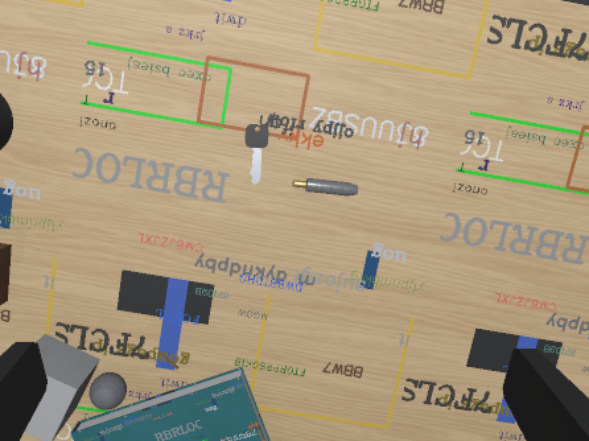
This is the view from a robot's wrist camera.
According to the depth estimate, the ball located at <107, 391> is 36.3 cm from the camera.
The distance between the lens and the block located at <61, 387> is 33.6 cm.
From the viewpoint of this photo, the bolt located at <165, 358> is 38.7 cm away.
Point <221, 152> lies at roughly 36.6 cm from the camera.
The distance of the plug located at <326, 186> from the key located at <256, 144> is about 6.4 cm.
